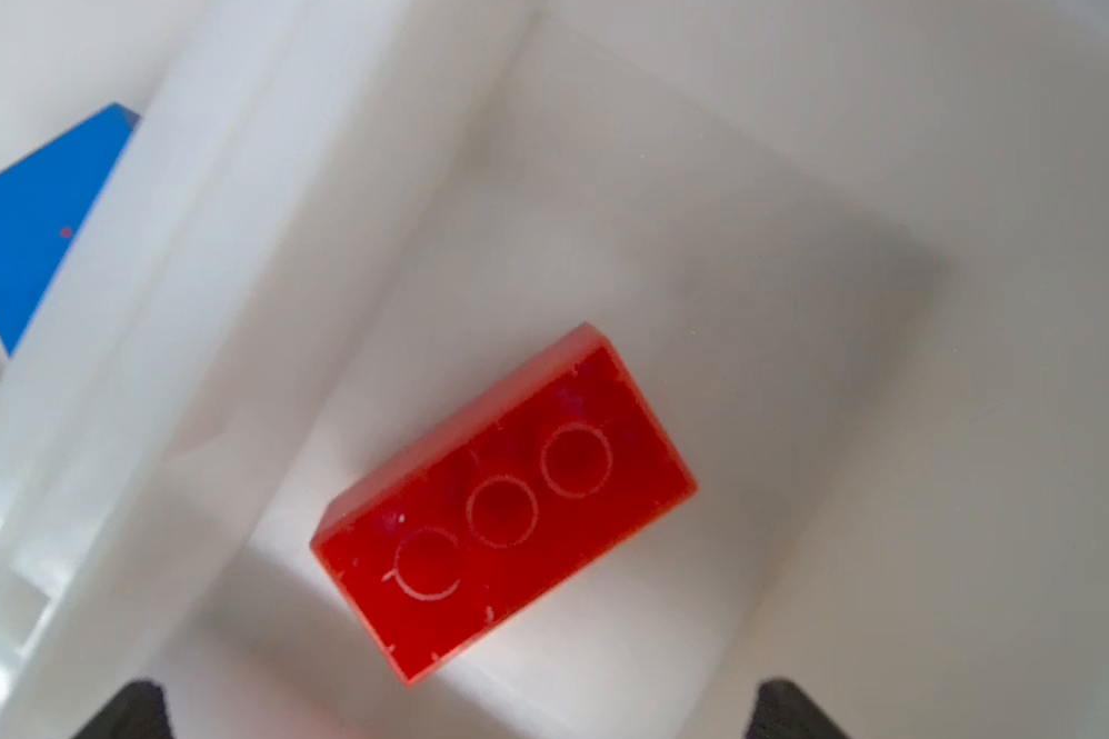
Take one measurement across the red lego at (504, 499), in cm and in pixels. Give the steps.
Actual span ≈ 6.4 cm
Opposite edges: (351, 604), (646, 403)
Apparent span = √((646 - 351)² + (604 - 403)²) = 357 px
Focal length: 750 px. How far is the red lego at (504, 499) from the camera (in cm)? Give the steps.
Distance from the camera = focal length · actual span / apparent span = 750 · 6.4 / 357 = 13.4 cm
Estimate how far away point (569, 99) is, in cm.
16.0
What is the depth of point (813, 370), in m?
0.157
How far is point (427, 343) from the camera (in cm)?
16.3
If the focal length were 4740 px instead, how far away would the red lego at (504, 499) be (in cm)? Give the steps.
Distance from the camera = focal length · actual span / apparent span = 4740 · 6.4 / 357 = 85.0 cm
